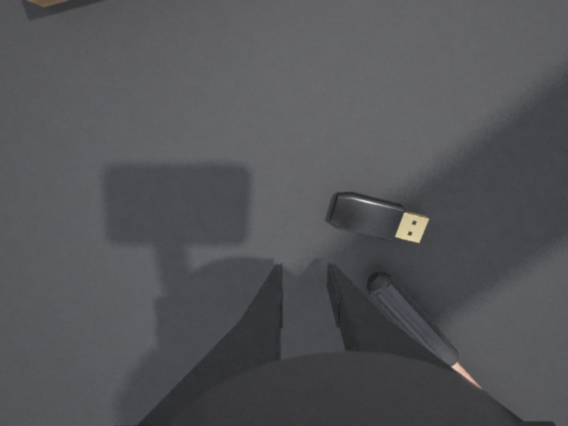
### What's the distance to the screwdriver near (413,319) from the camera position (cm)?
15.7 centimeters.

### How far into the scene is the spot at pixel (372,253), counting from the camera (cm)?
16.1 centimeters.

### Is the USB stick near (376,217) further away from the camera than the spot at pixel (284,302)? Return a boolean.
False

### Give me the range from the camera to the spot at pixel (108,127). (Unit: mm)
149 millimeters.

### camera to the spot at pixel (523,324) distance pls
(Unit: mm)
169 millimeters.

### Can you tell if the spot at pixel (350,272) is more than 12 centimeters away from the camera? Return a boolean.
True

